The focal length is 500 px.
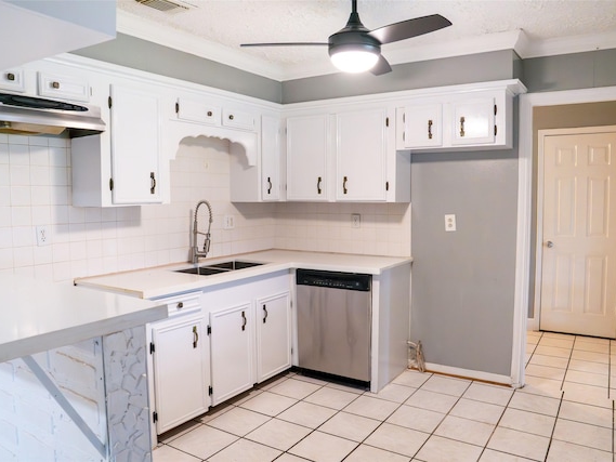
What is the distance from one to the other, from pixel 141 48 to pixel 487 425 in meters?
3.21

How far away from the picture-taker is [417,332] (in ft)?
13.6

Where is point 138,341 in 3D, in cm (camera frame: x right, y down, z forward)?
(-44, 29, 131)

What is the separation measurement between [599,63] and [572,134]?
5.56ft

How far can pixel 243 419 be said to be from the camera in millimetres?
3223

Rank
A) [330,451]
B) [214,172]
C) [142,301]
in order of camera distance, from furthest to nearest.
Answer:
[214,172]
[330,451]
[142,301]

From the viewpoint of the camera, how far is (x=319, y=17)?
3.06 m

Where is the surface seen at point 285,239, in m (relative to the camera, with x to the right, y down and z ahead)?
(-0.22, 0.08, 4.76)

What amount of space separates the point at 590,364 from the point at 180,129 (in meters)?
3.86

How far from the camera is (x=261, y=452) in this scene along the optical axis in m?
2.81

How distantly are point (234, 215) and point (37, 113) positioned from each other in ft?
6.87

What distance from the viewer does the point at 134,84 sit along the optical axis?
3.06m

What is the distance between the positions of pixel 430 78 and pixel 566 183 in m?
2.31

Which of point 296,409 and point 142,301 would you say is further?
point 296,409

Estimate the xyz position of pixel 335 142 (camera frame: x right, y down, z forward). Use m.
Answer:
(0.22, -0.72, 4.05)

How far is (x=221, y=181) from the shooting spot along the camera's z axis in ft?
13.6

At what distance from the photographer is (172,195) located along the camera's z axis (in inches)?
145

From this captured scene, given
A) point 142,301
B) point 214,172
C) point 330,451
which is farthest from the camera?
point 214,172

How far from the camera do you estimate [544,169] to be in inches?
204

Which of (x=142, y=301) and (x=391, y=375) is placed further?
(x=391, y=375)

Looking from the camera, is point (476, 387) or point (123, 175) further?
point (476, 387)

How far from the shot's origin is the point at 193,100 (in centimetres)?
347

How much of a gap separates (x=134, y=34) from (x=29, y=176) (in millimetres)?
1074
